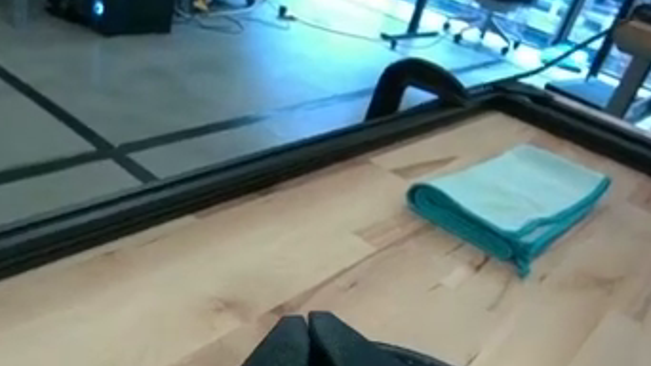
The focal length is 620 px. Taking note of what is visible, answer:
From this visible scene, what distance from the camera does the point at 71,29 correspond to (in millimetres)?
3213

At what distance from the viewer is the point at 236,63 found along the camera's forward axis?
3.36 meters

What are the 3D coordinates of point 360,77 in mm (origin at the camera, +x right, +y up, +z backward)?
(188, 606, -3701)

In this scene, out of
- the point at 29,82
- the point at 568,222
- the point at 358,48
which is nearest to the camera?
the point at 568,222

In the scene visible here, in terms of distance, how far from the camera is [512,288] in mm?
421

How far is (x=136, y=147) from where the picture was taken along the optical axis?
2.23 metres

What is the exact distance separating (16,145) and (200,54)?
1496 millimetres

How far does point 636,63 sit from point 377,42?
270.5 centimetres

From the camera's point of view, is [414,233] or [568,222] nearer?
[414,233]

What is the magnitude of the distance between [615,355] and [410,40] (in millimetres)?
4373

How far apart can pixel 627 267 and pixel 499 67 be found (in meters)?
4.14

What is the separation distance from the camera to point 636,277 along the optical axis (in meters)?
0.48

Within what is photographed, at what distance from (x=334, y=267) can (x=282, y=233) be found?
0.140 feet

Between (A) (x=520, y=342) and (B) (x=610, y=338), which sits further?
(B) (x=610, y=338)

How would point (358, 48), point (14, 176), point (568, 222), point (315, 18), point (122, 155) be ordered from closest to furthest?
point (568, 222) < point (14, 176) < point (122, 155) < point (358, 48) < point (315, 18)

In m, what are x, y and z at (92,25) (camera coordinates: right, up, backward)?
(-1.266, 0.851, -3.276)

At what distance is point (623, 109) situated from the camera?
6.414 feet

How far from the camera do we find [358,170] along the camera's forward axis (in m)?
0.53

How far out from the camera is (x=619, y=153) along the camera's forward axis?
2.389 feet

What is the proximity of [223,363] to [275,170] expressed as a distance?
20.3 centimetres

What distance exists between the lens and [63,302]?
28.9cm

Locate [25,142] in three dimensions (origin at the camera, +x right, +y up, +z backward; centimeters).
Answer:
(-104.9, 14.6, -205.9)
